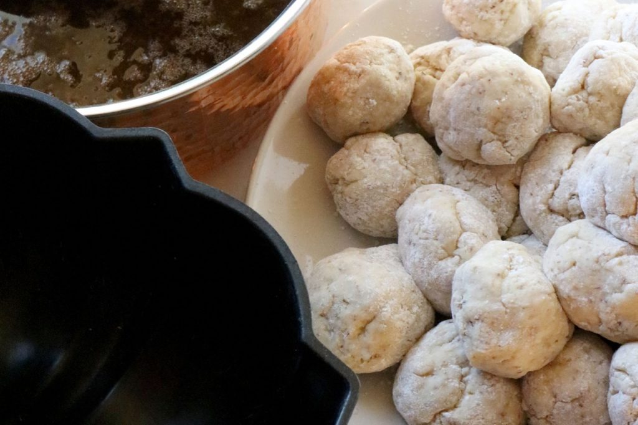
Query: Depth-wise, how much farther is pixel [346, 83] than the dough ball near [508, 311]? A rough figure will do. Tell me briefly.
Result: Approximately 5 cm.
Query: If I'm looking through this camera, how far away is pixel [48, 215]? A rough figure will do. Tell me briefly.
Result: About 33 cm.
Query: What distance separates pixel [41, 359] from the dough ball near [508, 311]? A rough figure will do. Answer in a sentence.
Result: I get 15 cm.
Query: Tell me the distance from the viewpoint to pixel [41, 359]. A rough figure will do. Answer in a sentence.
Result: The depth is 34 cm.
